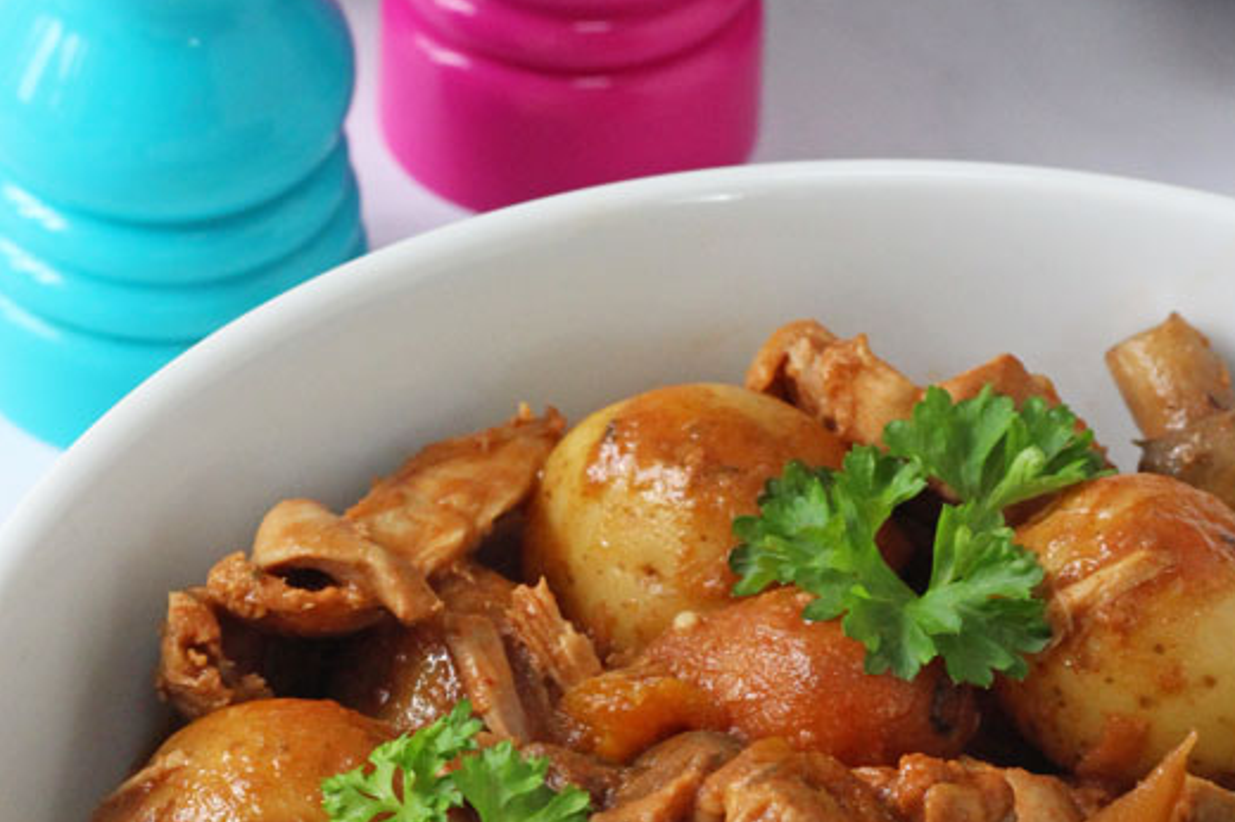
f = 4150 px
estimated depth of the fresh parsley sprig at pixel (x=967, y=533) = 21.4 inches.
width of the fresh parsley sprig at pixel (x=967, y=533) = 1.4 inches.
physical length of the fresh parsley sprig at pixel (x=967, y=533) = 2.0 inches.
